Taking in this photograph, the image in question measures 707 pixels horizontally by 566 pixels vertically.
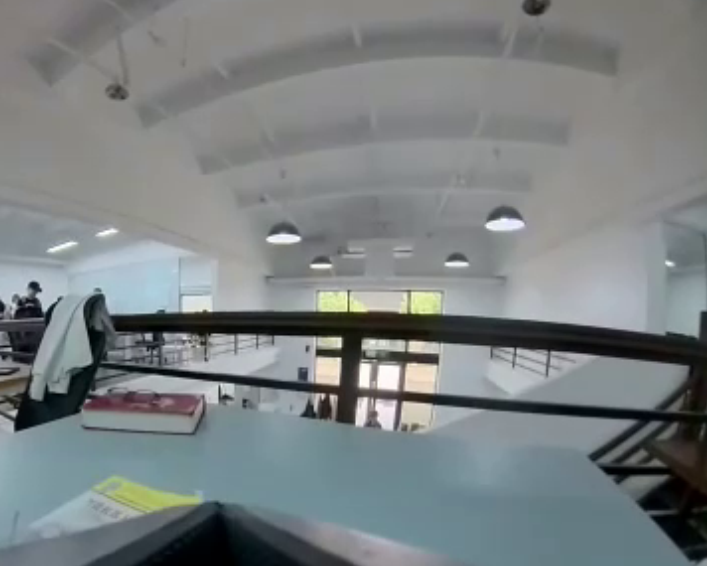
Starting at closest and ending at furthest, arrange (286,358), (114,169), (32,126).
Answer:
1. (32,126)
2. (114,169)
3. (286,358)

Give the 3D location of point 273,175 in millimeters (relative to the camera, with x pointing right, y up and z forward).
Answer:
(-1274, 1892, 5153)

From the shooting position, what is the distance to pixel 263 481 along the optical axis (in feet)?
1.220

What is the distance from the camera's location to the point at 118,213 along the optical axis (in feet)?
9.186

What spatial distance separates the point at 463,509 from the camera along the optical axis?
1.197 ft

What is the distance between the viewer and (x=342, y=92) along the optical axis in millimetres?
3683

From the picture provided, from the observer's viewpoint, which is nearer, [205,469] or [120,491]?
[120,491]

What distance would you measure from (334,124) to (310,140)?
0.410 metres

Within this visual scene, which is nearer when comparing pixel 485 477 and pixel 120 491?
pixel 120 491

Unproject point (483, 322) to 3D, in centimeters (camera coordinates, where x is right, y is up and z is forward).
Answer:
(35.0, -9.3, 84.0)

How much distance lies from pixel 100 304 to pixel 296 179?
4844mm

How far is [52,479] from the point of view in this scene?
8.73 inches

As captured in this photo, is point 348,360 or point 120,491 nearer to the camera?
point 120,491

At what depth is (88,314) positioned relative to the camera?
76.1 cm

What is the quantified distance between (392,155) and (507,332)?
4564mm

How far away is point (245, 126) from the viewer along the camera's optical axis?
400.7 cm

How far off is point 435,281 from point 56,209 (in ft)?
20.922

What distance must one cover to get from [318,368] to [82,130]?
6529 mm

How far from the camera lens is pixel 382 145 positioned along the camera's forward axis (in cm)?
464.6

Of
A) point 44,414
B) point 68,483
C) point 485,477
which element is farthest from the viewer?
point 44,414

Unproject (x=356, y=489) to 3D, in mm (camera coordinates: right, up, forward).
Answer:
(25, -299, 392)

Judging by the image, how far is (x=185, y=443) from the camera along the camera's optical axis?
1.463 feet

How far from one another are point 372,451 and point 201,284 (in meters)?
5.127
